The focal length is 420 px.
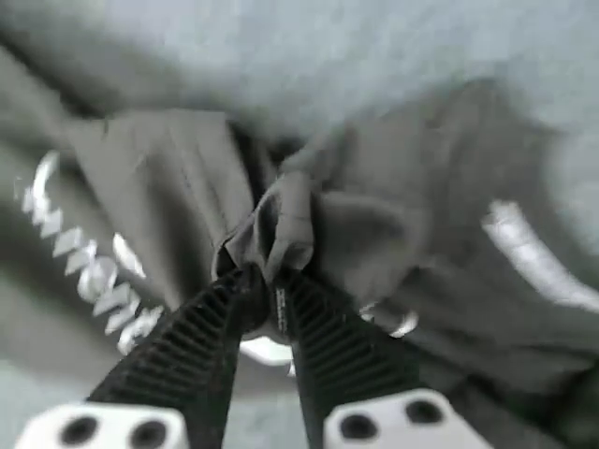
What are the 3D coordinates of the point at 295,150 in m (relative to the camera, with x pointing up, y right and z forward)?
(0.024, 0.000, 0.148)

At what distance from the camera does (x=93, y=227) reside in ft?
0.517

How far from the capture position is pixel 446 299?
0.158 metres

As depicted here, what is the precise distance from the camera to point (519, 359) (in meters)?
0.164

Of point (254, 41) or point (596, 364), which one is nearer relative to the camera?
point (254, 41)

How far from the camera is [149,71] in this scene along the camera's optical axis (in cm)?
14.3

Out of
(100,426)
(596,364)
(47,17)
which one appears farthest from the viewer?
(596,364)

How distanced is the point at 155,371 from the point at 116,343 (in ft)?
0.340

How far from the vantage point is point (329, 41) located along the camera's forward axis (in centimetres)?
13.6

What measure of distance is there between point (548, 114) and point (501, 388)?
0.345ft

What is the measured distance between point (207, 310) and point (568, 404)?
151 mm

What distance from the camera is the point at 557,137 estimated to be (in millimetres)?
145

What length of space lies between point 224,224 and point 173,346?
0.059m

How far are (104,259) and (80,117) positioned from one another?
53 mm

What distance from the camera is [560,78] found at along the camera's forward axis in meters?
0.136

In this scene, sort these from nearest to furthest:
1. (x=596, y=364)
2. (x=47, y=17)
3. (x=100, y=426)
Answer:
1. (x=100, y=426)
2. (x=47, y=17)
3. (x=596, y=364)

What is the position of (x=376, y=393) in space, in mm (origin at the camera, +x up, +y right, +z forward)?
(-35, 17, 85)

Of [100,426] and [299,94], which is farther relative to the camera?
[299,94]

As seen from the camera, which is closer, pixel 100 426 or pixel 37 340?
pixel 100 426

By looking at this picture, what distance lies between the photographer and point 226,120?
0.465 feet

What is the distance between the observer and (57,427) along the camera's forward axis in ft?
0.232

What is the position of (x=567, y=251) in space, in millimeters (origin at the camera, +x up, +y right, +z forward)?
(-12, 101, 158)

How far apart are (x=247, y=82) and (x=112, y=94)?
47 mm
